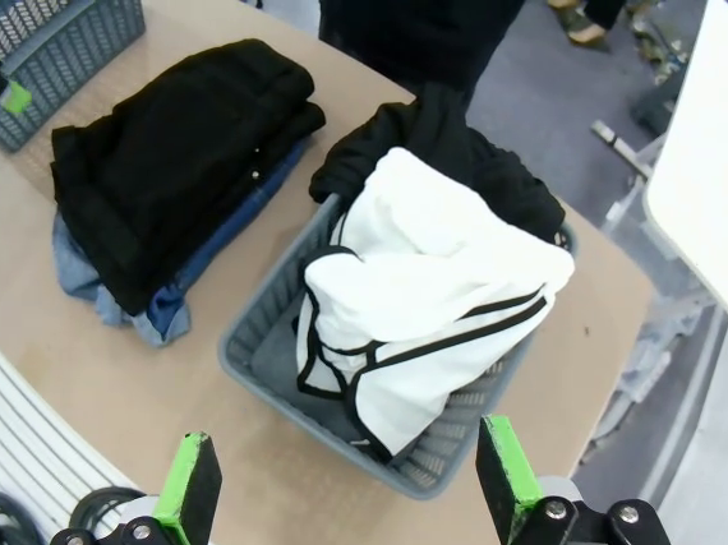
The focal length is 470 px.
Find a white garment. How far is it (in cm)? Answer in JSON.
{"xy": [424, 287], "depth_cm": 37.9}
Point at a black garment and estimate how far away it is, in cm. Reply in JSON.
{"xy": [148, 179], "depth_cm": 42.9}
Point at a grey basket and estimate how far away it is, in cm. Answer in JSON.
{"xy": [422, 472], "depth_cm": 42.1}
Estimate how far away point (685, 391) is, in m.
1.571
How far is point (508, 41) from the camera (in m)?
1.783
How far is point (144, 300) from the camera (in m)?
0.420
